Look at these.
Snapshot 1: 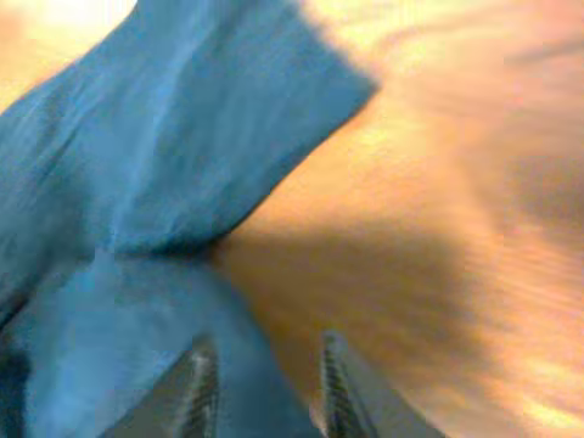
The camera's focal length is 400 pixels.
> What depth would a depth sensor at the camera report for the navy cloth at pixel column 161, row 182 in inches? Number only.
14.2
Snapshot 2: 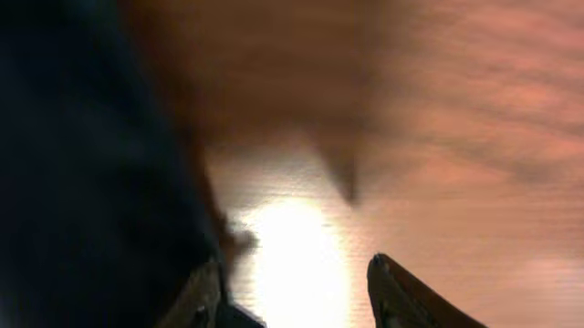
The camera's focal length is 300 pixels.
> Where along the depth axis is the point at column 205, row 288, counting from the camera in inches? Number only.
3.3
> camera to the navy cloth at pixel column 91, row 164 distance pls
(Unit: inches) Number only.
3.7
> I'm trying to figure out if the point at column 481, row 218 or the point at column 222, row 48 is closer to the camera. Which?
point at column 222, row 48
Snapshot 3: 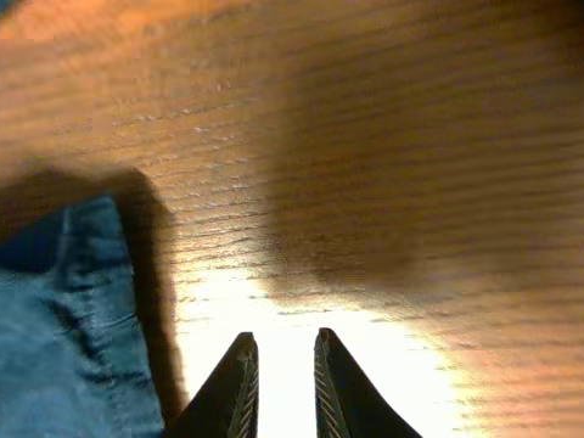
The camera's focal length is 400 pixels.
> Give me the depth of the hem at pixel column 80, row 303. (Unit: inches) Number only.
4.6
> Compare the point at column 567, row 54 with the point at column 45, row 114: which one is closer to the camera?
point at column 567, row 54
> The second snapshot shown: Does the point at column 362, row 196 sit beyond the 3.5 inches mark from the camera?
yes
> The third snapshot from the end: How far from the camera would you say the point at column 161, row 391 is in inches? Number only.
2.5
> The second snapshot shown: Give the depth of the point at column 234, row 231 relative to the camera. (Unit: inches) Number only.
4.3
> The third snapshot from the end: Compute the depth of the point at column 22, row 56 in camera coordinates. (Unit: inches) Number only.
19.6
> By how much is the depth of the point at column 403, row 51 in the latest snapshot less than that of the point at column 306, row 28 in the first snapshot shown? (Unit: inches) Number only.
10.4
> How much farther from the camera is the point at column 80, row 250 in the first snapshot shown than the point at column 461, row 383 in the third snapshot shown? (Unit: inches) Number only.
10.3
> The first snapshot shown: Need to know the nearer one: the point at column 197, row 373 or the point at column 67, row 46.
point at column 197, row 373
